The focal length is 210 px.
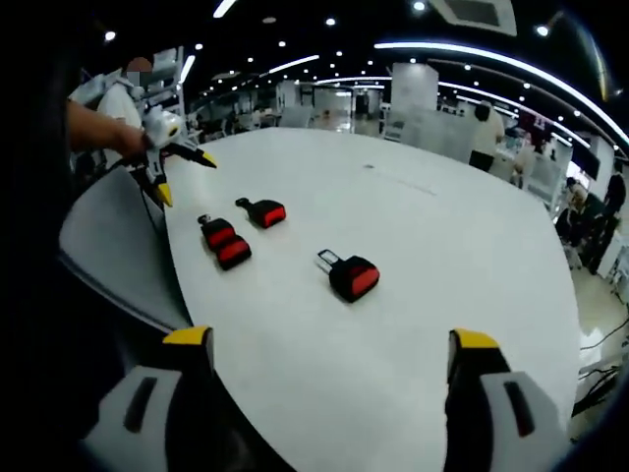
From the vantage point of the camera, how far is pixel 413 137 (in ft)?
3.429

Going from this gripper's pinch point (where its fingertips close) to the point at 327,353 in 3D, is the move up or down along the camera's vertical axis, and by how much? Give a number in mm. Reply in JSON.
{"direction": "down", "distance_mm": 51}

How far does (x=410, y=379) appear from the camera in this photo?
6.19 inches

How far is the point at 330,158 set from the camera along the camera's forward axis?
740 millimetres

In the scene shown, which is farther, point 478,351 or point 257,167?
point 257,167

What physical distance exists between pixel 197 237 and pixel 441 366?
1.423 feet

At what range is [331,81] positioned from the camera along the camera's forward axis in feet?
16.608

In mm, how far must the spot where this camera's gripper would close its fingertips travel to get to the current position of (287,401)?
93

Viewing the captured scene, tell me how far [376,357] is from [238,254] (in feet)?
0.730

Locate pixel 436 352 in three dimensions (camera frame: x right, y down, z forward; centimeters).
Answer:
(12.4, 12.0, 17.6)

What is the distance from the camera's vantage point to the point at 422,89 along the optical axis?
3456mm

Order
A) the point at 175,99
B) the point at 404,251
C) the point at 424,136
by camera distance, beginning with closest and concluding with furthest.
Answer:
the point at 404,251, the point at 424,136, the point at 175,99

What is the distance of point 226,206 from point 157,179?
7.18 inches

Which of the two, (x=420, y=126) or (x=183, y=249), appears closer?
(x=183, y=249)

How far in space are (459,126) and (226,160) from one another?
1234mm

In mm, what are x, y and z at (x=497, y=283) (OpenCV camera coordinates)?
(283, 68, 240)

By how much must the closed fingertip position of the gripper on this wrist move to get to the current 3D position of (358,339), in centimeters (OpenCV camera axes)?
(3.5, 4.2, 7.4)

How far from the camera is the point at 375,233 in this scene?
35.1 centimetres

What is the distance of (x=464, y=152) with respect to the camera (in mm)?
850

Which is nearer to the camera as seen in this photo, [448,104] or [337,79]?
[448,104]

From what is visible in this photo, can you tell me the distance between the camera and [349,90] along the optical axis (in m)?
4.687

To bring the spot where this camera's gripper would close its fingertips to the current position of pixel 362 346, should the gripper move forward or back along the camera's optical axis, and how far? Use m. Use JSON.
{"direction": "forward", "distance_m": 0.067}

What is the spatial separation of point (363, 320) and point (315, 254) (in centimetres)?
12.7

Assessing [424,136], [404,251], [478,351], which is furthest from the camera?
[424,136]

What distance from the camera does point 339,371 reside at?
0.172 meters

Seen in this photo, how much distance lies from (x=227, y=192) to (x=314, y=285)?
1.311 feet

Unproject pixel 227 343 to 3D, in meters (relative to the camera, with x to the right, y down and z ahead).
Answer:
(-0.103, 0.112, 0.191)
